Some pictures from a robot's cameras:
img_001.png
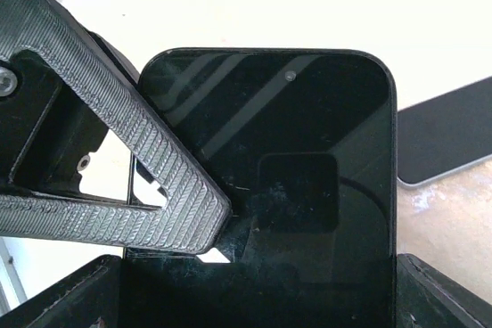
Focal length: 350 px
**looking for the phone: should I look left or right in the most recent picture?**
Right

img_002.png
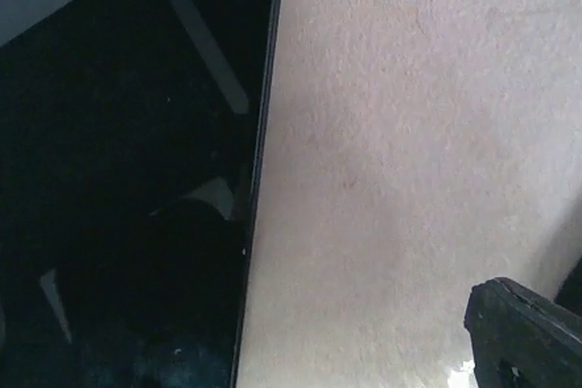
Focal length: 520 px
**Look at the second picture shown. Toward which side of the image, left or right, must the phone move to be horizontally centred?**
Right

